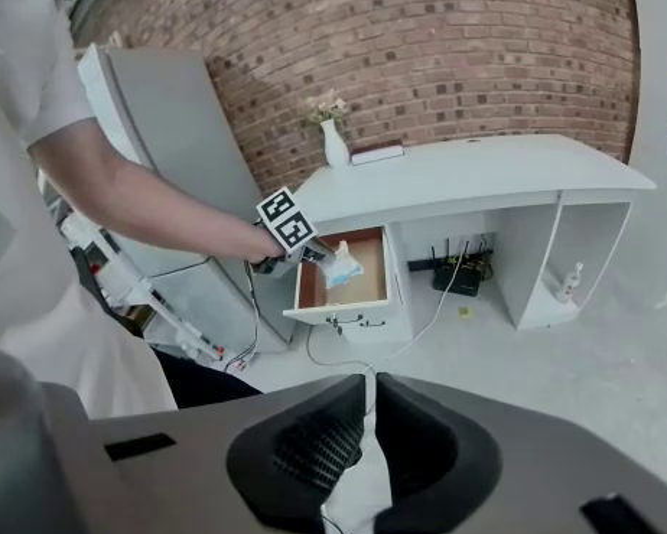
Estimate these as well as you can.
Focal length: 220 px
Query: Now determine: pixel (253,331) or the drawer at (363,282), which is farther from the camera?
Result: pixel (253,331)
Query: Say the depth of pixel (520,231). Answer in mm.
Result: 737 millimetres
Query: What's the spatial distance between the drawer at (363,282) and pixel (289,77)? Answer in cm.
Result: 102.3 centimetres
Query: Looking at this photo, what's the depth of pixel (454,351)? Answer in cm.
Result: 94.1 centimetres
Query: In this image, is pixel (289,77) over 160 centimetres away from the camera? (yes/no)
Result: no
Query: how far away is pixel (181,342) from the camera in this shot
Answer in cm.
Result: 132.1 centimetres
